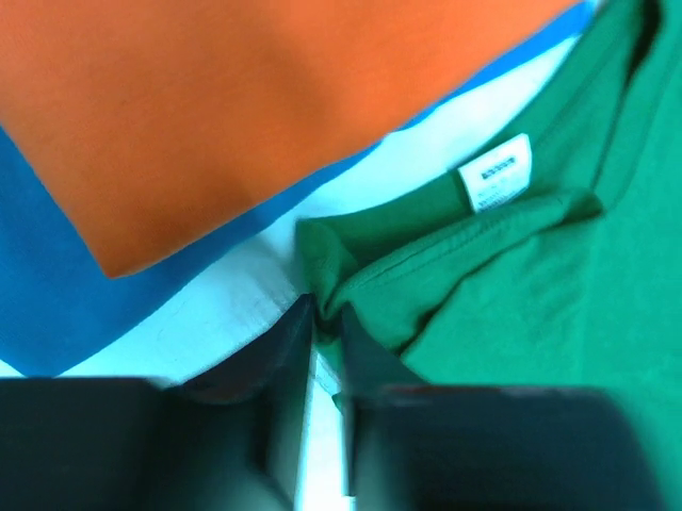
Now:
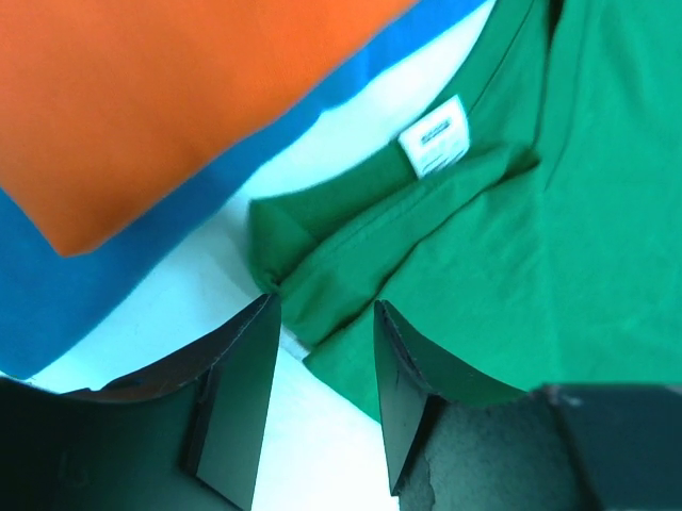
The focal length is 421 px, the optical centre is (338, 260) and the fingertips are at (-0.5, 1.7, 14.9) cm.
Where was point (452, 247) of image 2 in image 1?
[494, 287]
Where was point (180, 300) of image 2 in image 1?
[208, 311]
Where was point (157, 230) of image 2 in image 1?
[200, 246]
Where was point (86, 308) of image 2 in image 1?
[117, 316]
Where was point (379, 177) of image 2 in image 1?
[433, 207]
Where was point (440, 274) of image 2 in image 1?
[479, 313]
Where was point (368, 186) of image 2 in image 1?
[420, 216]
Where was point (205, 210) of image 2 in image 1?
[252, 229]
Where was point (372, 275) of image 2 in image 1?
[413, 309]
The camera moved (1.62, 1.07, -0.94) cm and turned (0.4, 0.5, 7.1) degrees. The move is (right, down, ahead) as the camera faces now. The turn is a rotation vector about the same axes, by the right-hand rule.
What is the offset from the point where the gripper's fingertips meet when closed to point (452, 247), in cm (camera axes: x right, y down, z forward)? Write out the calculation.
Same point in image 1: (494, 287)
Lens distortion: small
Without the rotation = (494, 287) rotated by (-0.4, -0.5, -7.1) degrees = (492, 271)
Disparity in x = 492 - 452 = 40 px
Pixels from centre = 492 - 338 = 154 px
Depth = (focal length · move right - pixels from centre · move ahead) / disparity = (421 · 1.62 - 154 · (-0.94)) / 40 = (682.02 - (-144.76)) / 40 = 826.78 / 40 = 20.7 cm
Right of the camera = (x - centre x) · depth / focal length = (452 - 338) · 20.7 / 421 = 5.6 cm
Down from the camera = (y - centre y) · depth / focal length = (247 - 260) · 20.7 / 421 = -0.6 cm
Offset = (right, down, depth) - fingertips = (5.6, -0.6, 20.7) - (-0.5, 1.7, 14.9) = (6.1, -2.3, 5.8) cm
Between the fingers? no
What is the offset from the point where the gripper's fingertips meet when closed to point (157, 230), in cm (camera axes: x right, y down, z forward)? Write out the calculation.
Same point in image 1: (200, 246)
Lens distortion: small
Without the rotation = (200, 246) rotated by (-0.4, -0.5, -7.1) degrees = (195, 266)
Disparity in x = 195 - 157 = 38 px
Pixels from centre = 195 - 338 = -143 px
Depth = (focal length · move right - pixels from centre · move ahead) / disparity = (421 · 1.62 - (-143) · (-0.94)) / 38 = (682.02 - 134.42) / 38 = 547.6 / 38 = 14.4 cm
Right of the camera = (x - centre x) · depth / focal length = (157 - 338) · 14.4 / 421 = -6.2 cm
Down from the camera = (y - centre y) · depth / focal length = (230 - 260) · 14.4 / 421 = -1.0 cm
Offset = (right, down, depth) - fingertips = (-6.2, -1.0, 14.4) - (-0.5, 1.7, 14.9) = (-5.7, -2.7, -0.5) cm
Between the fingers? no
